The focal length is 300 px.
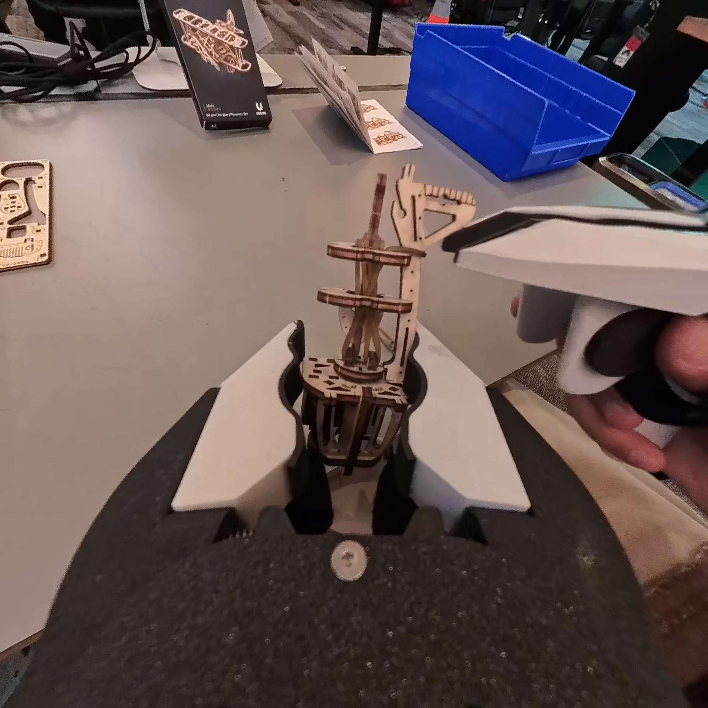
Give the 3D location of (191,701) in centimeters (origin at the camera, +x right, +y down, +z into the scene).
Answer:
(-2.0, 4.3, 3.7)

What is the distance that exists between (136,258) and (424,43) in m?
0.54

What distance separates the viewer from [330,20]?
299.4 centimetres

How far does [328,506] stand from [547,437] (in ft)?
0.64

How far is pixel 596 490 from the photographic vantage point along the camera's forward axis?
240 mm

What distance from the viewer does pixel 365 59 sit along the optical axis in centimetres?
65.4

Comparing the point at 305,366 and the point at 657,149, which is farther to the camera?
the point at 657,149

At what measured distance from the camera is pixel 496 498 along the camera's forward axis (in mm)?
63

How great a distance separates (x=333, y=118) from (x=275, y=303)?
399mm

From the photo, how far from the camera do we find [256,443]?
7.5 cm

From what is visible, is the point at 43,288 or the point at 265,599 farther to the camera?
the point at 43,288

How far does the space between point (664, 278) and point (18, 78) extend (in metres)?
0.67

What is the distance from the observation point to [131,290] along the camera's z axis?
25.7cm

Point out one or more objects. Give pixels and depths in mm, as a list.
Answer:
- blue bin [509,99]: 393 mm
- folded leaflet [356,111]: 398 mm
- black kit box [218,65]: 376 mm
- grey table [172,237]: 297 mm
- wooden model assembly [367,306]: 106 mm
- punched wooden sheet [23,214]: 279 mm

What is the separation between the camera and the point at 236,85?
0.39 m

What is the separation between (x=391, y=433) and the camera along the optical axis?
0.388ft

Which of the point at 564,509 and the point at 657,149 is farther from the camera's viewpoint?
the point at 657,149

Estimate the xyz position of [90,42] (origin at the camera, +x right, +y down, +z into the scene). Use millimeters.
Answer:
(-1157, -1369, 1305)
